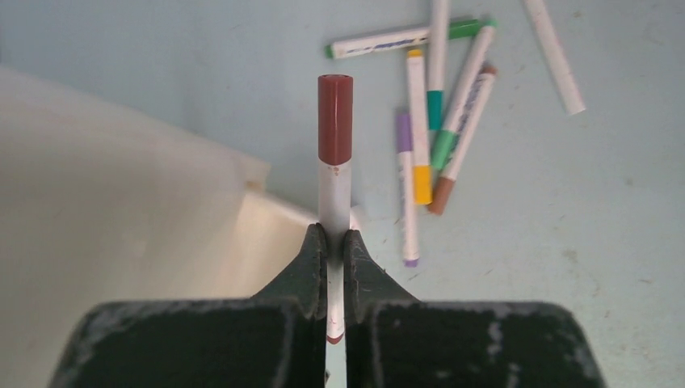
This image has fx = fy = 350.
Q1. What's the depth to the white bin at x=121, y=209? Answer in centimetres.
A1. About 30.7 cm.

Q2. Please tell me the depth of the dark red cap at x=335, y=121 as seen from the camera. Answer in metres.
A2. I'd estimate 0.119 m.

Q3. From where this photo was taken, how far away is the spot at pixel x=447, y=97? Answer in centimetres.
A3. 27.9 cm or so.

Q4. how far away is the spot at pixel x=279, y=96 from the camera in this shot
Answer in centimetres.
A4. Maybe 29.9 cm.

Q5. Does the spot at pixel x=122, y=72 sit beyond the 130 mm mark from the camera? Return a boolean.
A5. true

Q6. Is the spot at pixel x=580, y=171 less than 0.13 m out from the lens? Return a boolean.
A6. false

